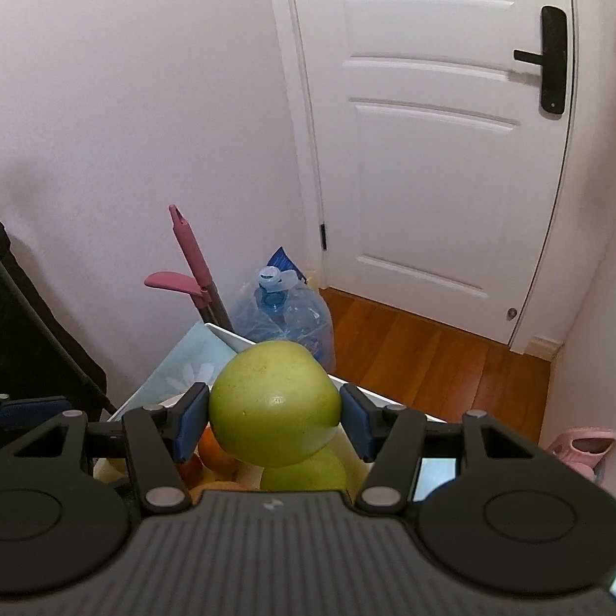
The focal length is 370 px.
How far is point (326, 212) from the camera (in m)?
1.249
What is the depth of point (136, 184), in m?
0.710
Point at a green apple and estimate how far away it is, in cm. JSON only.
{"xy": [274, 404], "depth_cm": 11.5}
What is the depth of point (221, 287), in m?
1.053
